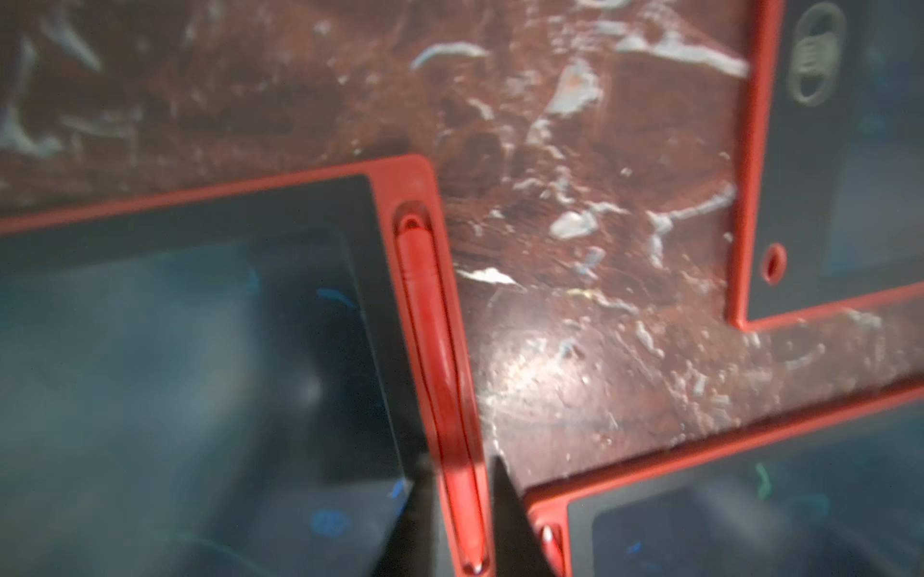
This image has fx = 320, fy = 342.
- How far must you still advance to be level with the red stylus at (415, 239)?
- 1.6 centimeters.
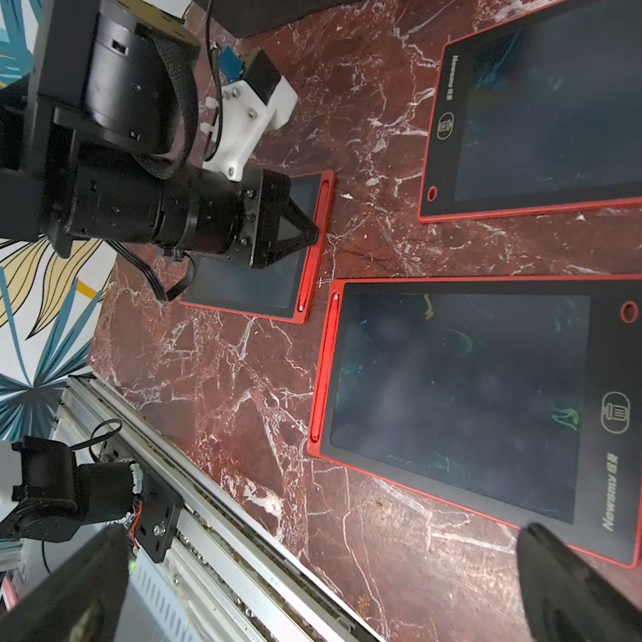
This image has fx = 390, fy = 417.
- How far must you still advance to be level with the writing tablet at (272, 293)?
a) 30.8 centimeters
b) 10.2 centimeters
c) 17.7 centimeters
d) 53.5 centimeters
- a
